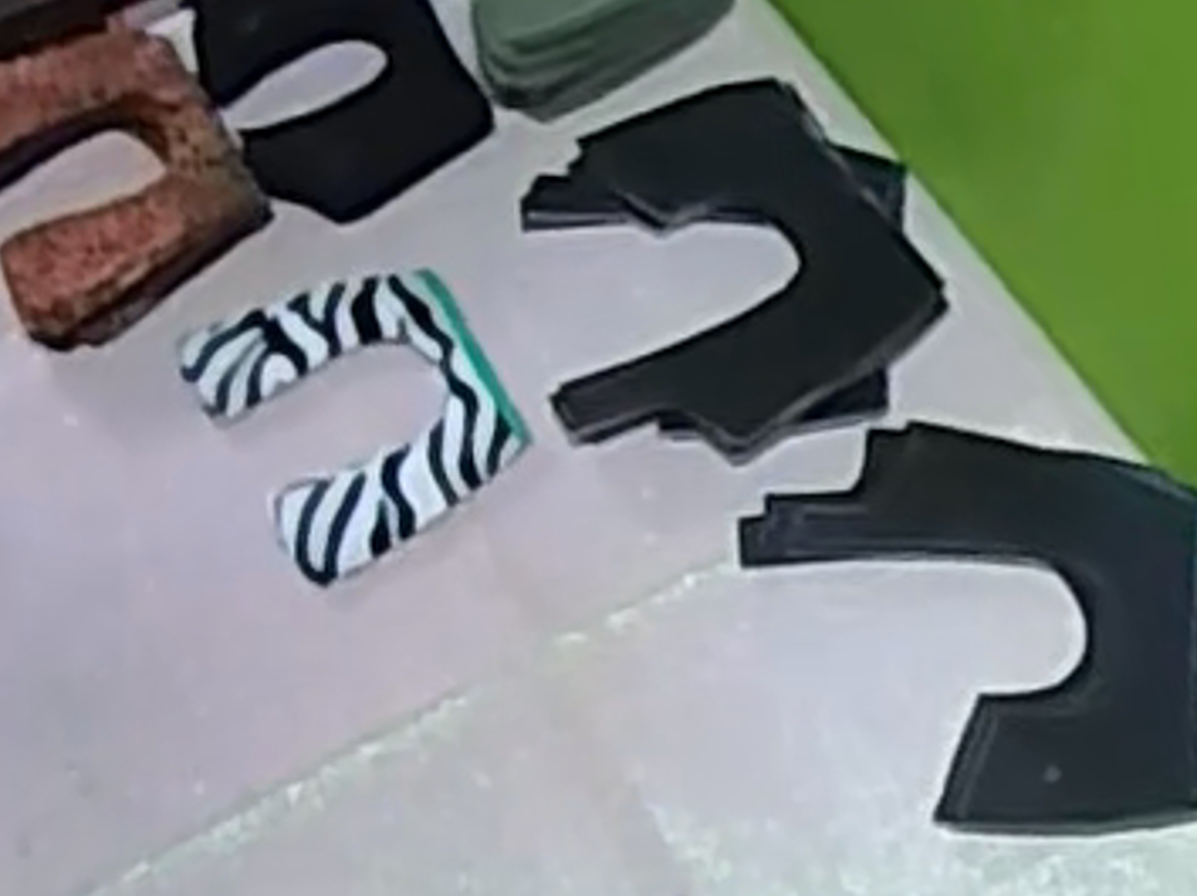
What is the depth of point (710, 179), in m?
0.963
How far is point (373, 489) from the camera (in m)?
0.959
